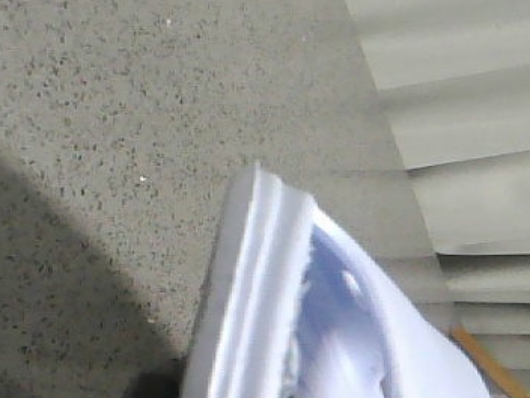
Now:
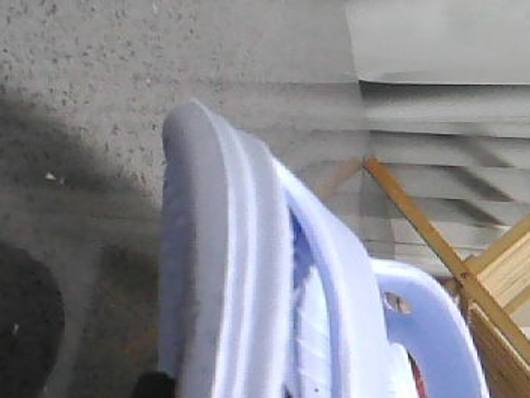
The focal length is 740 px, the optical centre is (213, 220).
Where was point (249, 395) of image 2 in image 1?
moved
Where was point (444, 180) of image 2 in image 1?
out of view
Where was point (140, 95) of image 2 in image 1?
hidden
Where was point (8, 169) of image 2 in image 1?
[120, 313]
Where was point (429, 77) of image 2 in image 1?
[505, 248]
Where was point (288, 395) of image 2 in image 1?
moved
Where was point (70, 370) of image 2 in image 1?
out of view
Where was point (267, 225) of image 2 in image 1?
moved
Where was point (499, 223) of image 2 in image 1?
out of view
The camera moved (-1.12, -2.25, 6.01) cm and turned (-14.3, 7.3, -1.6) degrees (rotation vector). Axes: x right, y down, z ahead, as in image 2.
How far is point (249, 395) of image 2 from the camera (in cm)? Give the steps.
Same point in image 1: it moved, so can't triangulate
Estimated depth ≈ 9.1 cm
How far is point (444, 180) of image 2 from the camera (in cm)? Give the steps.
Same point in image 1: out of view, so can't triangulate
Estimated depth ≈ 114.1 cm
